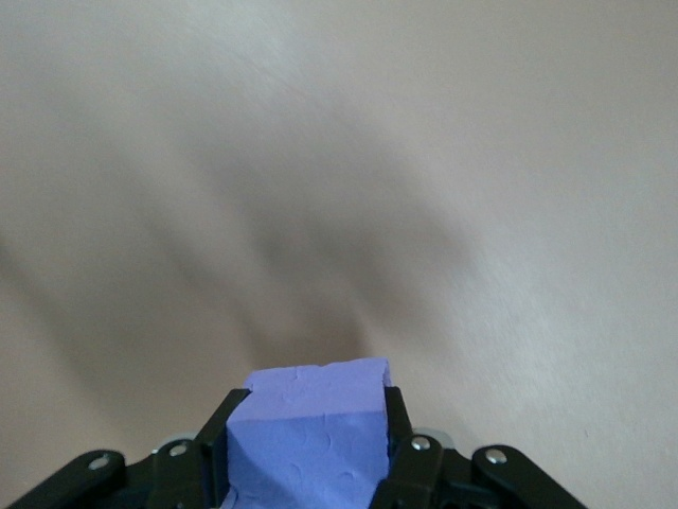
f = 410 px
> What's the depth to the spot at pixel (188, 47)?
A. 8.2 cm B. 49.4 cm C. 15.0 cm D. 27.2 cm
D
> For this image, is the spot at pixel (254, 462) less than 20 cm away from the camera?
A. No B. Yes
B
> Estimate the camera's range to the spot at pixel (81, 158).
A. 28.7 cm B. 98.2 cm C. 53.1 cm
A
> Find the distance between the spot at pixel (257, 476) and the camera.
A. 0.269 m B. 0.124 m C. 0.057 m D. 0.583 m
B
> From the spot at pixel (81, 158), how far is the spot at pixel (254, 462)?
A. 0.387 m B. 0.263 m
B
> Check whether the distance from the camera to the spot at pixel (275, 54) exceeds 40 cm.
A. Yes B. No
B
